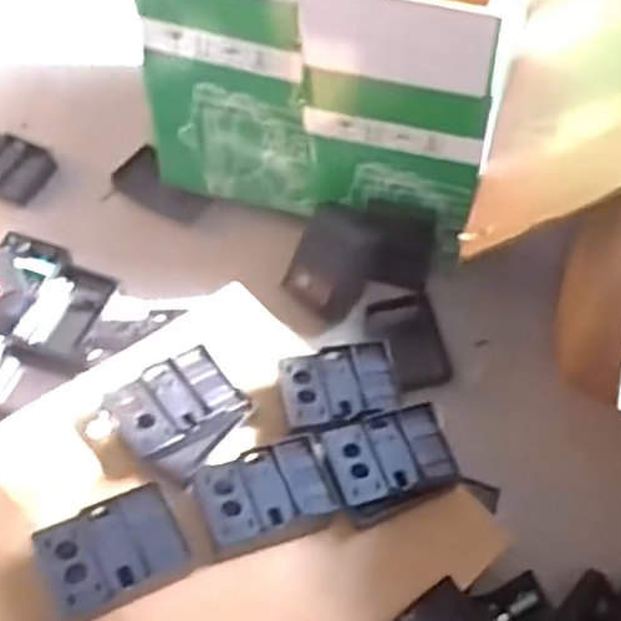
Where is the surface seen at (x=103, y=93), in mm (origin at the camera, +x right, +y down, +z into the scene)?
(-323, -334, 1427)

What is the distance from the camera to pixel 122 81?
4.825ft

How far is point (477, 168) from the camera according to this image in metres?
0.950

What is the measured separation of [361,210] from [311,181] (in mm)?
77

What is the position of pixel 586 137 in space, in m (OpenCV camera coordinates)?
(0.277, -0.169, 0.828)

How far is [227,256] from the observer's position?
103.9 cm

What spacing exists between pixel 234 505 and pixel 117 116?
84.0 cm

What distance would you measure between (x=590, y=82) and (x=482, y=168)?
139mm

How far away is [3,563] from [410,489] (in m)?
0.409

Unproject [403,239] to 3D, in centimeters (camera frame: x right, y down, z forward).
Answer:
(11.7, -8.3, 102.2)

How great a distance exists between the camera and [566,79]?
3.048ft

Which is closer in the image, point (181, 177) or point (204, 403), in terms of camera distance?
point (204, 403)

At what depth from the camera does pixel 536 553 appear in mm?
877

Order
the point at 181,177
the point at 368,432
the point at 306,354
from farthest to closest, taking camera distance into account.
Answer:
the point at 181,177
the point at 306,354
the point at 368,432

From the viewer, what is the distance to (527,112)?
37.00 inches

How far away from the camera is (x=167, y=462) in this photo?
806 millimetres

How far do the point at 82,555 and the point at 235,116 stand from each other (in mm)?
535

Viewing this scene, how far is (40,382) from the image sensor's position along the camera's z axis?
3.414 feet

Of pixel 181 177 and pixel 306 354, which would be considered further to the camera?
pixel 181 177

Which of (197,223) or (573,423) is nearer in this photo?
(573,423)

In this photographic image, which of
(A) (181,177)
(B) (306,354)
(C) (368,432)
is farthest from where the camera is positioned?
(A) (181,177)

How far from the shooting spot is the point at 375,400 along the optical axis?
84.5 centimetres

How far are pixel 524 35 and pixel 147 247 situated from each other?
0.561 metres
